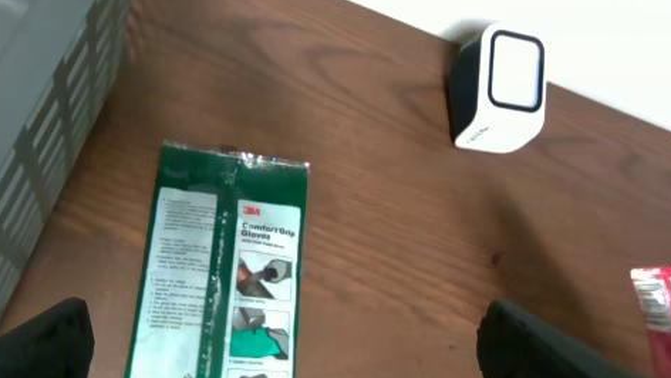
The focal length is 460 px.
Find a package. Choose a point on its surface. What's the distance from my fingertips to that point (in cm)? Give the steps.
Where the fingertips would meet: pixel (278, 324), depth ~ 9.5 cm
Package: pixel (211, 367), depth ~ 37.6 cm
Ahead = object depth - fingertip depth = 37.6 - 9.5 = 28.1 cm
Right of the fingertips ~ -5.8 cm
Down from the fingertips ~ 13.5 cm
Total distance = sqrt(ahead**2 + right**2 + down**2) = sqrt(28.1**2 + (-5.8)**2 + 13.5**2) = 31.7 cm
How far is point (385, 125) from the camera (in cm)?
51.6
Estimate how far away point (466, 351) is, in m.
0.45
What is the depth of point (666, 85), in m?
0.58
